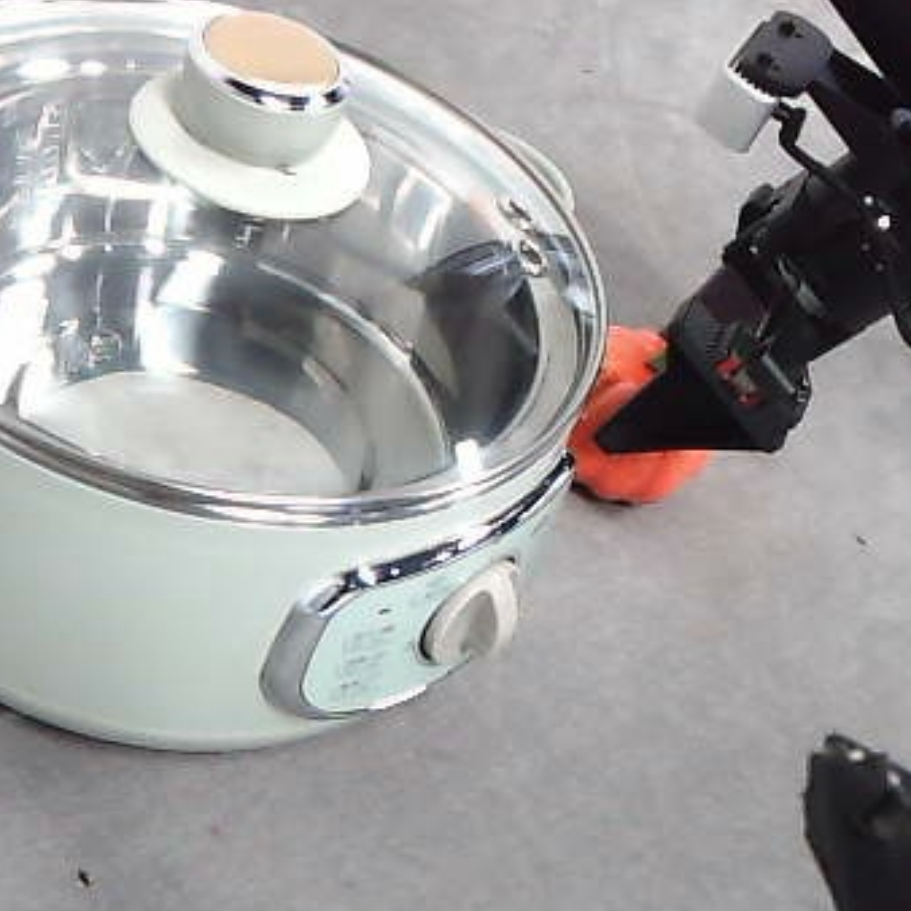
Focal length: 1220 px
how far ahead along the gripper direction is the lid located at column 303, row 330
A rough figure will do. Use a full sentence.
The gripper's remaining advance to be level with the lid located at column 303, row 330 is 38 cm.

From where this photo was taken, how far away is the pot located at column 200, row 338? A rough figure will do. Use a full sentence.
The distance from the camera to the pot located at column 200, row 338 is 50 cm.

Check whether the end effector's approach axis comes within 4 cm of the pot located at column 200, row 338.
no

